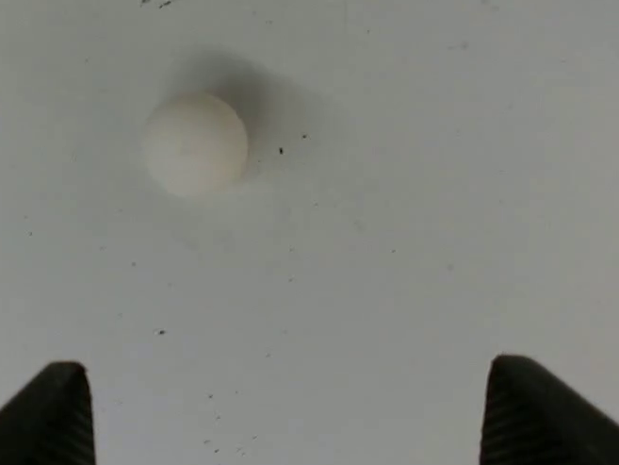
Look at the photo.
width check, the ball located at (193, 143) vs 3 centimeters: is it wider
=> Yes.
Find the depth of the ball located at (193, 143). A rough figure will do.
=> Around 34 centimeters.
